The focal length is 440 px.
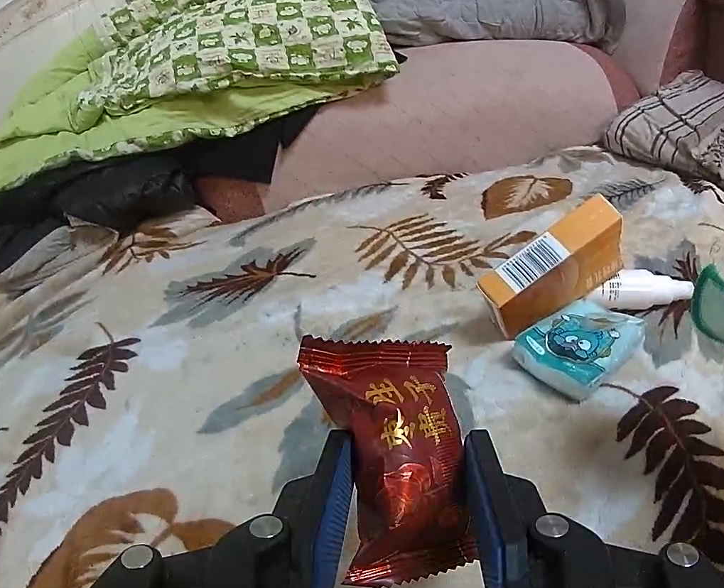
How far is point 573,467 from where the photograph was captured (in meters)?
0.175

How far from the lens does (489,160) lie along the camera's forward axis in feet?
2.064

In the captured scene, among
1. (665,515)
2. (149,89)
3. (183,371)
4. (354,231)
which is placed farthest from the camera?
(149,89)

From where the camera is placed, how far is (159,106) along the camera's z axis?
0.522m

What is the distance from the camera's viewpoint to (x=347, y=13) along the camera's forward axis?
0.537m

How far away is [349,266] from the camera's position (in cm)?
38.1

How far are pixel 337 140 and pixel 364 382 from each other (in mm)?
536

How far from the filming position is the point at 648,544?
0.420 feet

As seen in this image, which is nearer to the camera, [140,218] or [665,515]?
[665,515]

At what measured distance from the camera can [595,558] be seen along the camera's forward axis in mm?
60

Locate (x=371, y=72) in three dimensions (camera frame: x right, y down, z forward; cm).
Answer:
(0.7, -30.9, 55.2)

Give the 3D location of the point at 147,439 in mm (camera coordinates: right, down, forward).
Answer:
(-132, 84, 232)

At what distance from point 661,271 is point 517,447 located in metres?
0.231

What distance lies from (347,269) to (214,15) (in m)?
0.483

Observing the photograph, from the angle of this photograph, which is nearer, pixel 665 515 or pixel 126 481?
pixel 665 515

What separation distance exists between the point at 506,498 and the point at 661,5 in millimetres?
1000

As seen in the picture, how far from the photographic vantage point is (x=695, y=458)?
15.6 cm

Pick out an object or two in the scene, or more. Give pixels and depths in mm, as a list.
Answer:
- pink bolster [448,113]: 606 mm
- green checked quilt [214,42]: 513 mm
- white spray bottle [646,289]: 266 mm
- orange box [554,273]: 244 mm
- teal tissue packet [579,346]: 227 mm
- red snack wrapper [404,447]: 105 mm
